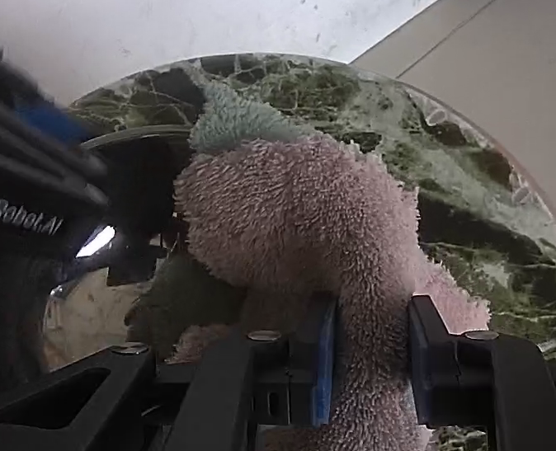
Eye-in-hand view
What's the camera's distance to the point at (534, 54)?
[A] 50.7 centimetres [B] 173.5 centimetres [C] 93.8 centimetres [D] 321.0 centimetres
[C]
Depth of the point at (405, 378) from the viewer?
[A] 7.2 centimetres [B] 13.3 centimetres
[B]
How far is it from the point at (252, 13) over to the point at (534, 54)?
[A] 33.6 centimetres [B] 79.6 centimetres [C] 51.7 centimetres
[C]
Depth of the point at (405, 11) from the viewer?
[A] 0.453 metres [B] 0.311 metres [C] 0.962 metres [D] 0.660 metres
[C]
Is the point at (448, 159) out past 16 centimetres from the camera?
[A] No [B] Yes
[B]
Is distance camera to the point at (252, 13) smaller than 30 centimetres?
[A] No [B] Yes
[A]
